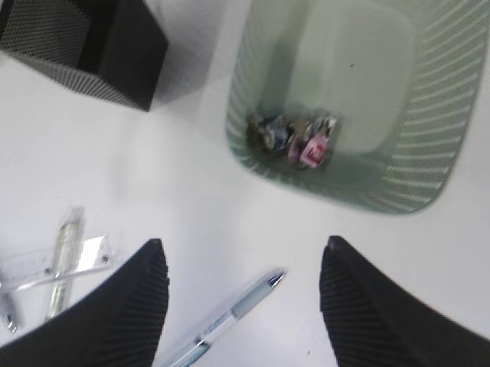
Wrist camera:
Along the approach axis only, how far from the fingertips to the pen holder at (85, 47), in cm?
25.7 centimeters
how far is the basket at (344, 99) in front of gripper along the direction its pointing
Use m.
0.224 meters
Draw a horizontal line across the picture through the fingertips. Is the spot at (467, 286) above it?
Nope
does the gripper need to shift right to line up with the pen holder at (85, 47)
Nope
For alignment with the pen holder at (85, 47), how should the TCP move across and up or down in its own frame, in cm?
13.6 centimeters left, 3.3 centimeters up
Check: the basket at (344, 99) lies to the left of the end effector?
Nope
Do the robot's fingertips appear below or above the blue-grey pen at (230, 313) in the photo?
Above
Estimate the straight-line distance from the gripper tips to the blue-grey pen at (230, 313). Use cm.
21.6 centimeters
